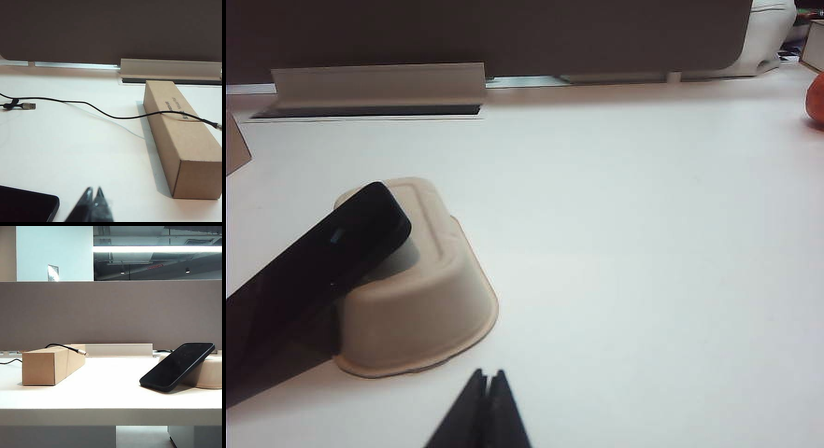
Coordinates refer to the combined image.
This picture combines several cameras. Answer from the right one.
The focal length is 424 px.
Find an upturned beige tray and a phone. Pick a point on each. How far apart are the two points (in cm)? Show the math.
Upturned beige tray: at (428, 299), depth ≈ 26.4 cm
Phone: at (315, 271), depth ≈ 27.2 cm
Difference across the image ≈ 7.5 cm
Depth difference = 27.2 - 26.4 = 0.8 cm
Distance = √(difference across the image² + depth difference²) = √(7.5² + 0.8²) = 7.5 cm
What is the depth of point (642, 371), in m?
0.26
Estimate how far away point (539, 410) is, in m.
0.24
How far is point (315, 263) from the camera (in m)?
0.28
